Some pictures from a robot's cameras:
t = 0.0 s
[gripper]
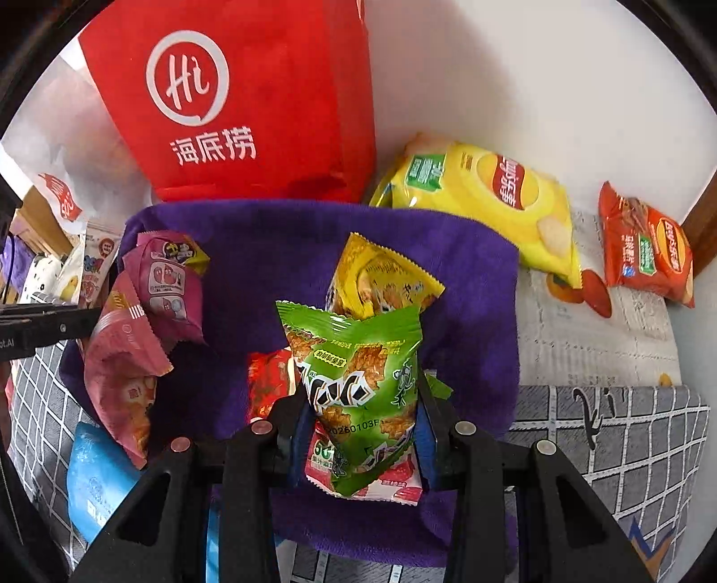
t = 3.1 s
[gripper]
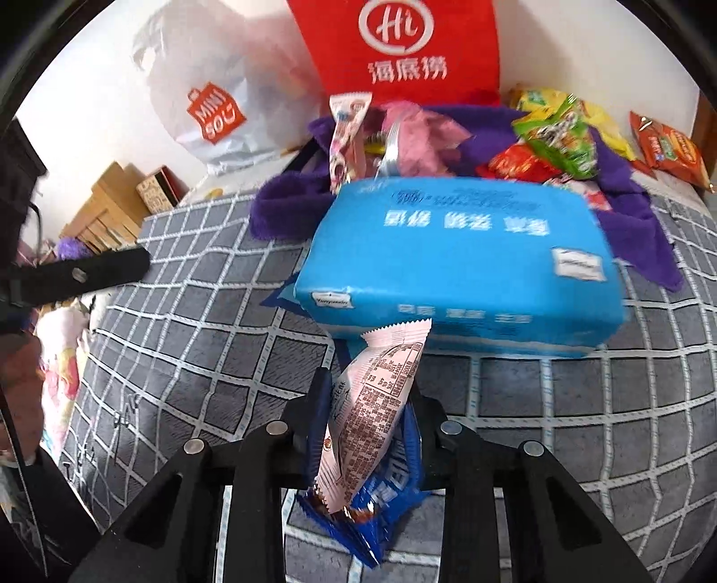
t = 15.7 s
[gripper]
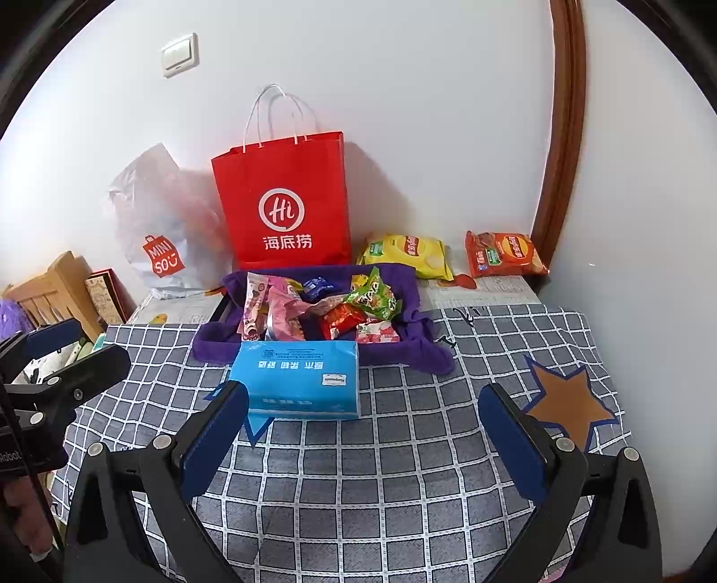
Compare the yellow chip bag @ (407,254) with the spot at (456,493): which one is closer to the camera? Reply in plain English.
The spot at (456,493), by the look of it.
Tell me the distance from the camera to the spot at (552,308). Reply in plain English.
The depth is 44.7 cm.
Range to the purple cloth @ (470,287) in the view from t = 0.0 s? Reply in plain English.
About 16.2 cm.
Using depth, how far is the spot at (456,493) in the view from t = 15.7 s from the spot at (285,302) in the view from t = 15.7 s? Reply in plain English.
About 32.1 cm apart.
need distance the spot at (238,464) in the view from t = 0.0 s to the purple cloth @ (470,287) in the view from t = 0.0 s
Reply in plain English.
roughly 15.3 cm
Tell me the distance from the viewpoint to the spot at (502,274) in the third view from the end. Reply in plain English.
15.4 cm.
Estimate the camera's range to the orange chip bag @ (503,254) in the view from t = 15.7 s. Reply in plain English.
Depth: 54.5 cm.
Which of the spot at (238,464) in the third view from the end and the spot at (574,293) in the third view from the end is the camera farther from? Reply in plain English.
Looks like the spot at (574,293) in the third view from the end.
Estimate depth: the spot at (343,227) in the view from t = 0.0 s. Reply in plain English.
It's about 19.4 cm away.
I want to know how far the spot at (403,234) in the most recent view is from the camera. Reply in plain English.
60.4 cm, roughly.
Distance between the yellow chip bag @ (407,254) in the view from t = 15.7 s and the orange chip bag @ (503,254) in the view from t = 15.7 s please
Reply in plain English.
It comes to 22.1 cm.
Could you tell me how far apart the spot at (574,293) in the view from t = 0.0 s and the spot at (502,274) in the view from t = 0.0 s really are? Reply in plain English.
I'd say 10.5 cm.
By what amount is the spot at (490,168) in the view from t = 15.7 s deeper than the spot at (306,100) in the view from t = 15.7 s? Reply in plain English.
9.7 cm farther.
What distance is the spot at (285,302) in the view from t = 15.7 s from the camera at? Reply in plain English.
Roughly 37.2 cm.
